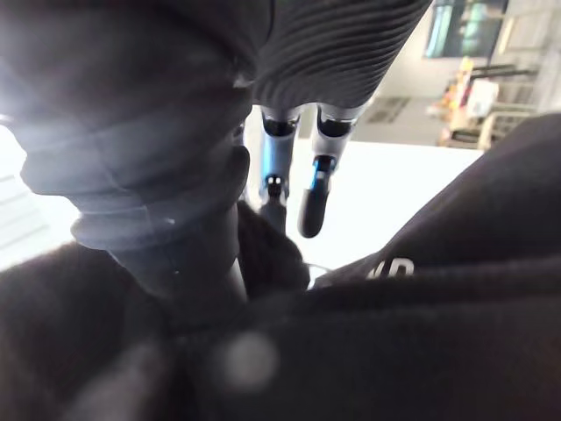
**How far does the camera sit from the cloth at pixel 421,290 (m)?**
That's 0.065 meters.

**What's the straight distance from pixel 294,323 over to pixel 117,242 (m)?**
My estimate is 0.043 meters.

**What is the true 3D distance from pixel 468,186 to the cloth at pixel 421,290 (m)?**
Estimated: 0.061 meters.

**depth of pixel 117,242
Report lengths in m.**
About 0.052 meters from the camera.

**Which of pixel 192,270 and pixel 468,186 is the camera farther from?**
That's pixel 468,186.

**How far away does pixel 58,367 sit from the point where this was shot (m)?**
About 0.065 meters from the camera.

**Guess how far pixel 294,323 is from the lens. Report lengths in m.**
Depth: 0.064 meters.

